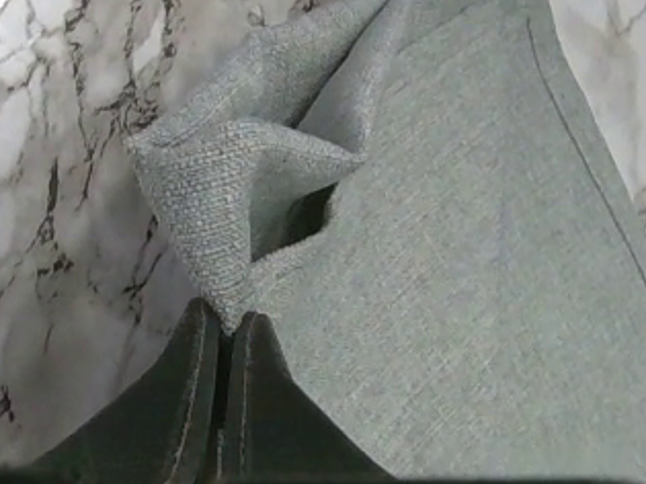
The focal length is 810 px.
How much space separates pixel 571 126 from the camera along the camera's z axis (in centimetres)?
31.8

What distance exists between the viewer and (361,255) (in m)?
0.24

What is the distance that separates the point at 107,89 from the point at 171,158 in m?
0.07

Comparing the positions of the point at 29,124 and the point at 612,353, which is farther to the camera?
the point at 612,353

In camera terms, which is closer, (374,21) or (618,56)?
(374,21)

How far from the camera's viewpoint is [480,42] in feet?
0.96

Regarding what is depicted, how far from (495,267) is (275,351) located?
170 mm

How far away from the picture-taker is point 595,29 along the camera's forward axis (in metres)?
0.36

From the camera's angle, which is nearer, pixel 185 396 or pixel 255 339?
pixel 185 396

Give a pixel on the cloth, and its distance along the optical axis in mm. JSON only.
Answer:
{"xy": [493, 263], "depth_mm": 277}

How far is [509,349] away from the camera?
0.898 ft

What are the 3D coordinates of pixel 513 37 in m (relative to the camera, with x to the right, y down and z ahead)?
(0.071, -0.076, 0.304)

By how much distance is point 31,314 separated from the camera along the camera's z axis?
181mm

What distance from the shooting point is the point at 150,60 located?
0.21 m

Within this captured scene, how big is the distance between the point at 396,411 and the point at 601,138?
0.517 ft

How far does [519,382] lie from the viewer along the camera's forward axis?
0.27 m

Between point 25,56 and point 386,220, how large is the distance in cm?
11.8

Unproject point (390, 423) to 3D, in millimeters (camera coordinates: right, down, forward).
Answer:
(19, 53, 237)
